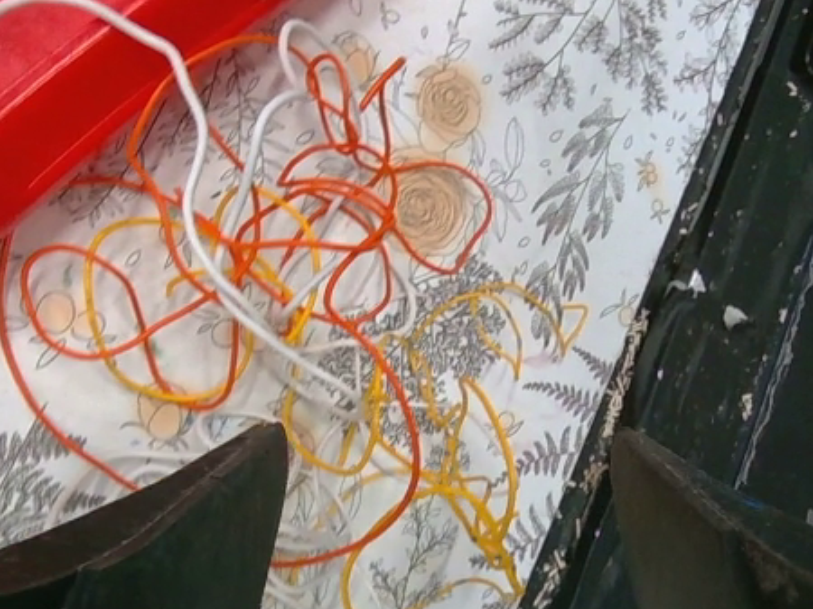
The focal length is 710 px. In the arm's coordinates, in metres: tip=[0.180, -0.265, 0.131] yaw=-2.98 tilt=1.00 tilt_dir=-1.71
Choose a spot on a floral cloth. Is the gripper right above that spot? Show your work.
Floral cloth: pixel (568, 47)
Where the gripper would land: (318, 427)
Gap right in the picture ~ 0.101 m
Gap up in the picture ~ 0.157 m
Picture right, in the arm's axes = (cos(yaw), sin(yaw)) = (cos(-2.98), sin(-2.98)) = (-0.987, -0.161)
Picture up, in the arm's axes = (-sin(yaw), cos(yaw)) = (0.161, -0.987)
Move = gap right * picture right + gap up * picture up = 0.101 * (-0.987, -0.161) + 0.157 * (0.161, -0.987) = (-0.074, -0.171) m
Target = tip + move = (0.180, -0.265) + (-0.074, -0.171) = (0.106, -0.436) m
Distance to move = sqrt((-0.074)**2 + (-0.171)**2) = 0.186 m
Lined up (within 0.02 m)? 0.186 >= 0.02, so no
